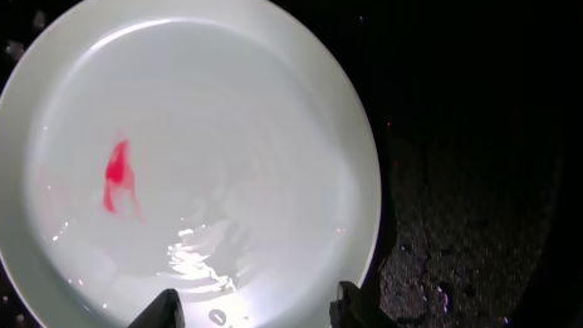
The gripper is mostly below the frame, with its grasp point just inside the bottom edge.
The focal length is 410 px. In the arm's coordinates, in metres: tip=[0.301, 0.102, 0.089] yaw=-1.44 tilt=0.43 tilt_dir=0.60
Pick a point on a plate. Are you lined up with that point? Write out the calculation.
Plate: pixel (182, 169)
Spot straight below the gripper: (288, 239)
Gap right in the picture ~ -0.050 m
Gap up in the picture ~ 0.030 m
Picture right, in the arm's axes = (cos(yaw), sin(yaw)) = (cos(-1.44), sin(-1.44)) = (0.130, -0.991)
Picture up, in the arm's axes = (-sin(yaw), cos(yaw)) = (0.991, 0.130)
Move = gap right * picture right + gap up * picture up = -0.050 * (0.130, -0.991) + 0.030 * (0.991, 0.130) = (0.023, 0.053) m
Target = tip + move = (0.301, 0.102) + (0.023, 0.053) = (0.324, 0.155) m
Length of the move = sqrt(0.023**2 + 0.053**2) = 0.058 m
Lined up (within 0.02 m)? 0.058 >= 0.02, so no
